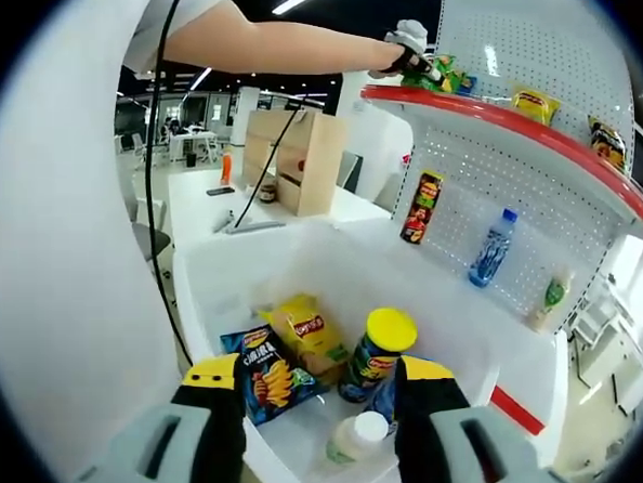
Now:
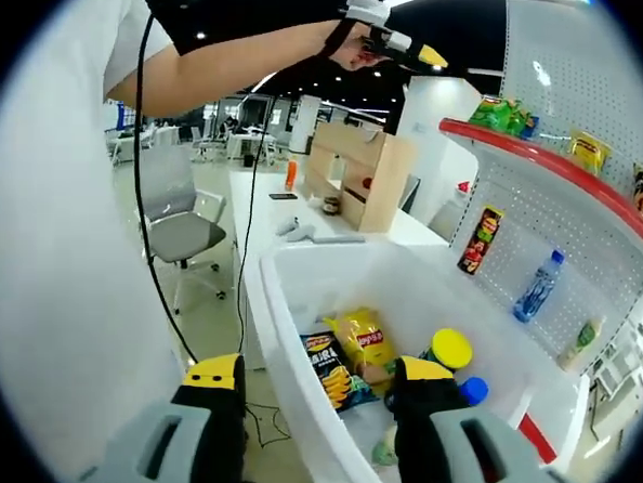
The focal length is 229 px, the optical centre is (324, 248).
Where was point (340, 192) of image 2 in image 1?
[275, 178]
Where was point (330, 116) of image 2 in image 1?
[270, 105]
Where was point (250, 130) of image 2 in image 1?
[191, 129]
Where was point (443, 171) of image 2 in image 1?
[386, 147]
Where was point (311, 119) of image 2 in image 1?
[250, 110]
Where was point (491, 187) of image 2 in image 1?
[429, 152]
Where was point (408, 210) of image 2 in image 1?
[353, 189]
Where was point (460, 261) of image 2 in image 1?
[402, 232]
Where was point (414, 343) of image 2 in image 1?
[354, 326]
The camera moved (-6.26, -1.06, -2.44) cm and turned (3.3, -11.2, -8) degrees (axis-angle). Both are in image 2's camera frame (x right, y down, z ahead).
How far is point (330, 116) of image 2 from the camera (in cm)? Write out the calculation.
Same point in image 1: (270, 105)
Lens distortion: too large to triangulate
Depth by eye ≈ 568.8 cm
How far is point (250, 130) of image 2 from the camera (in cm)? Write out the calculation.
Same point in image 1: (191, 129)
Lens distortion: too large to triangulate
Depth by eye ≈ 526.9 cm
